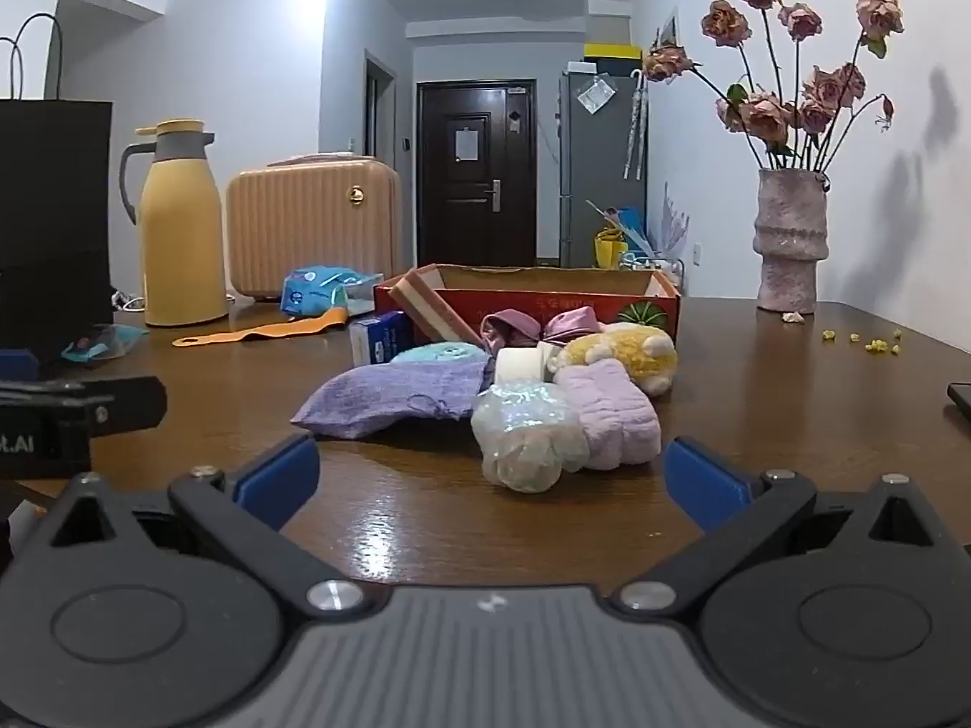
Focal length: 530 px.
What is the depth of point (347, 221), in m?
0.829
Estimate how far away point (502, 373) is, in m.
0.347
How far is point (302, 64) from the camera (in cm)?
278.4
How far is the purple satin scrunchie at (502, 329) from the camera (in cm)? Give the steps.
Actual size ~ 10.9 cm
Edge pixels: (480, 334), (597, 320)
Size in pixels = sqrt((597 - 480)**2 + (334 - 320)**2) = 118 px
Distance = focal length * actual size / size in pixels = 530 * 10.9 / 118 = 49.0 cm
